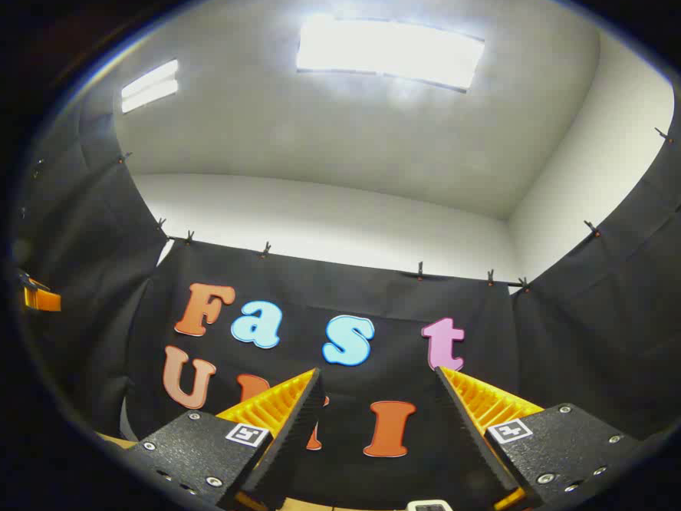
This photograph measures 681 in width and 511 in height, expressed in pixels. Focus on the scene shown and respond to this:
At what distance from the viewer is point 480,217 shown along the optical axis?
2.068 m

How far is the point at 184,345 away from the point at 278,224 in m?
1.308

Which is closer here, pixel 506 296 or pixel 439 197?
pixel 506 296

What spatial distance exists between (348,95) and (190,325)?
1869mm

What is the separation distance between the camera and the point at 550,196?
1362mm

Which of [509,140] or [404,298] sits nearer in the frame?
[404,298]

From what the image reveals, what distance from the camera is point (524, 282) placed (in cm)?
85.9

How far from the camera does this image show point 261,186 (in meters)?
2.115

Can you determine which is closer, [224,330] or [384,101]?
[224,330]

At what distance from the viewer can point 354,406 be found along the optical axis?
2.080 feet

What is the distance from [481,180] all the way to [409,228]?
0.847m

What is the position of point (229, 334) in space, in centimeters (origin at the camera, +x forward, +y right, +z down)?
(77.2, -40.8, 31.4)

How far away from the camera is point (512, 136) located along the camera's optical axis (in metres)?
1.357

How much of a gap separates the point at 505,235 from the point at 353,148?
1668 mm

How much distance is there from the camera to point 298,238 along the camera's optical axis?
1.792m

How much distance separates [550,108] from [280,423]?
2296 mm

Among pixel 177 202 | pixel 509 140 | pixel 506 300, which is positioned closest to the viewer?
pixel 506 300

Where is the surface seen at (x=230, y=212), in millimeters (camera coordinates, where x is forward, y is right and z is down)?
(1894, -942, -411)

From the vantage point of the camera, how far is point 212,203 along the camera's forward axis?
1942 millimetres

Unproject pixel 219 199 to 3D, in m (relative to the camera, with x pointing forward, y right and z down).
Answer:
(1.977, -1.113, -0.566)

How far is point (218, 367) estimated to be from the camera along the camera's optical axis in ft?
2.282

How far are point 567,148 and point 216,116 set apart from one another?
9.857 feet

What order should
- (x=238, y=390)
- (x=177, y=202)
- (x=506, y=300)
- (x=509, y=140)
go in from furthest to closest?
(x=177, y=202) → (x=509, y=140) → (x=506, y=300) → (x=238, y=390)
